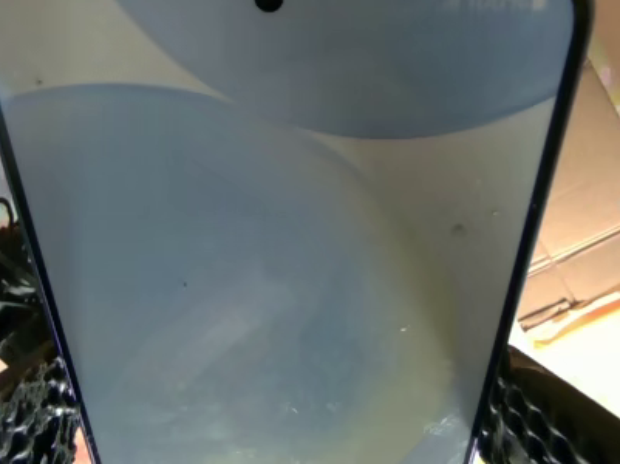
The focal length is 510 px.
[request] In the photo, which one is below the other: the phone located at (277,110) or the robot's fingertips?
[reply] the robot's fingertips
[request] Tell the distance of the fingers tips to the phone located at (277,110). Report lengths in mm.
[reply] 54
